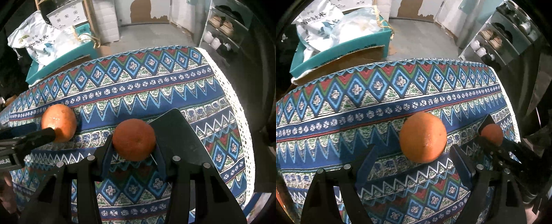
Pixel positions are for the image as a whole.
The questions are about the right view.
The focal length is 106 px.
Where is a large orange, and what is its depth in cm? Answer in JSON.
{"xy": [423, 137], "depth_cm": 10.6}
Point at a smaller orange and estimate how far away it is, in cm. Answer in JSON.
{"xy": [492, 133], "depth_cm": 13.3}
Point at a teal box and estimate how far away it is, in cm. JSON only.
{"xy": [348, 46], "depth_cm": 21.0}
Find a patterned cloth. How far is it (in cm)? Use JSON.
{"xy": [379, 96], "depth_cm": 15.4}
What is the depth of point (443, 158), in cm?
16.6
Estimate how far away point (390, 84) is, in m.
0.159
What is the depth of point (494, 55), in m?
0.572
